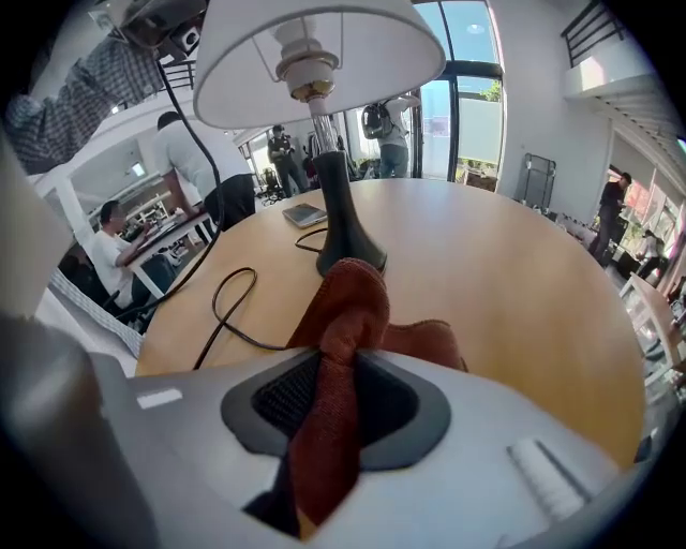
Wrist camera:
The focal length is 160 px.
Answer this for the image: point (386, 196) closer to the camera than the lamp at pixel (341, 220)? nope
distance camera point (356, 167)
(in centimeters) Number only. 378.4
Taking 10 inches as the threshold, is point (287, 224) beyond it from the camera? yep
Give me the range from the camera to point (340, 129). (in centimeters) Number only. 314.0
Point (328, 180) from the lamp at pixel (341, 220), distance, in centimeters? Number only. 4.4
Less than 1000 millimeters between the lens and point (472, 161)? nope
